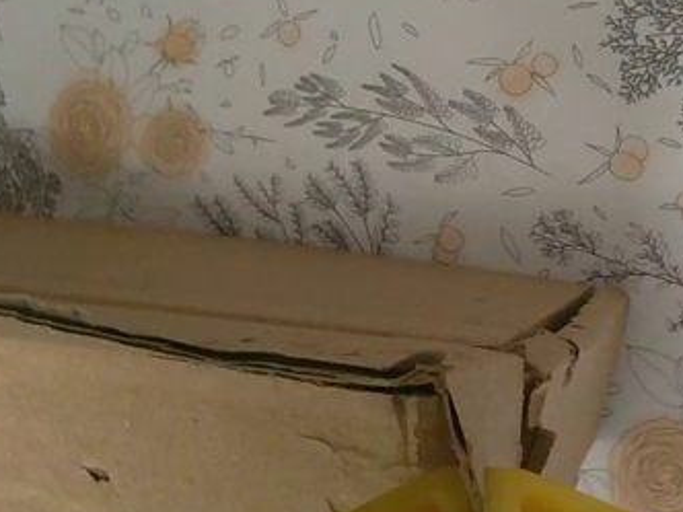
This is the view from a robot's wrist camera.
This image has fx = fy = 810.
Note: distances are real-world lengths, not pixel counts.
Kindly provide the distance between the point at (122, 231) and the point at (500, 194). 147 mm
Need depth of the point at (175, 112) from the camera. 328 mm
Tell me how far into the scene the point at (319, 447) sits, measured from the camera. 111 mm
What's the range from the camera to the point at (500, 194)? 273 mm
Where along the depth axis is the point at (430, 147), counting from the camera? 283 mm
